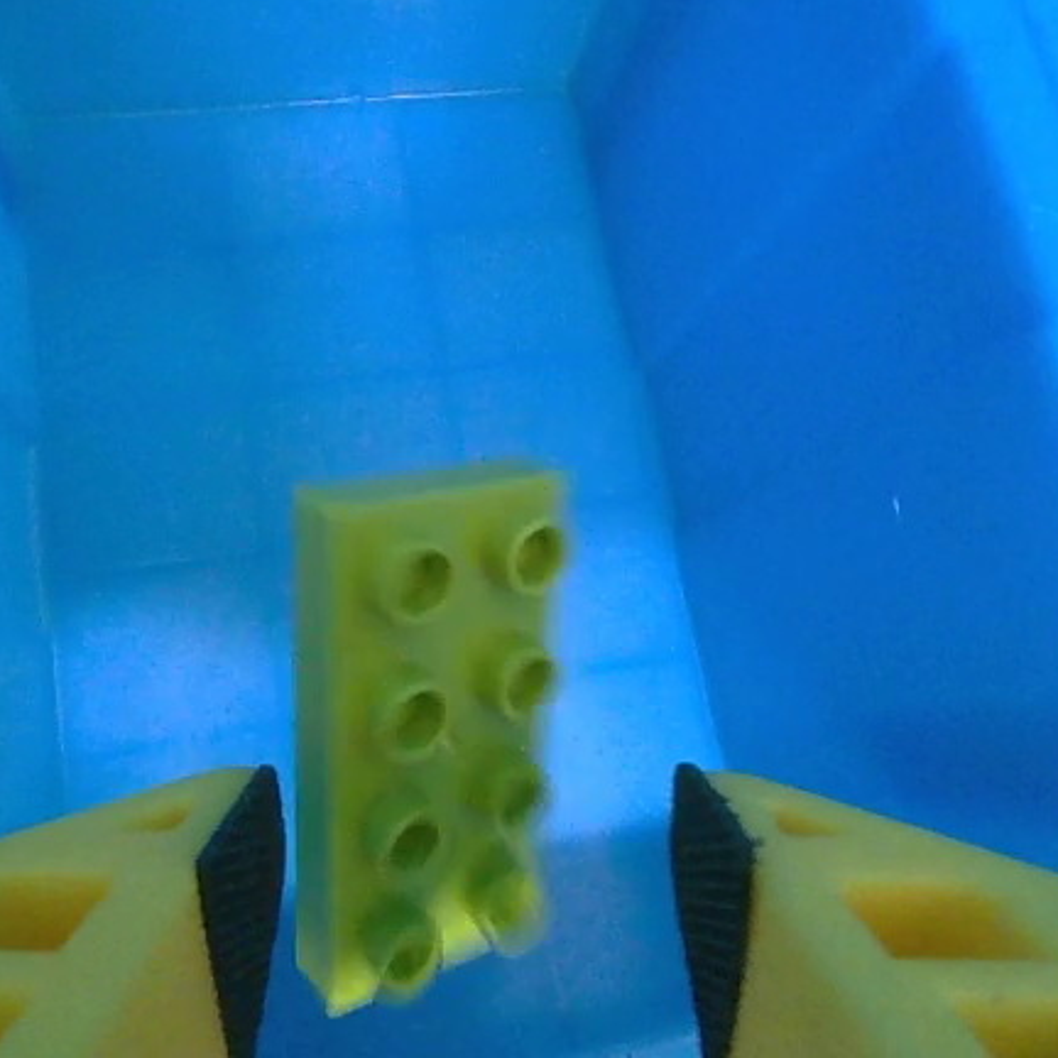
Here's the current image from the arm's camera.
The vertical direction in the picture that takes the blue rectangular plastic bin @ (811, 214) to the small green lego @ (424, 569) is down.
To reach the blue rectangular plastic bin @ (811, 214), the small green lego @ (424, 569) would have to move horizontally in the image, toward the right.
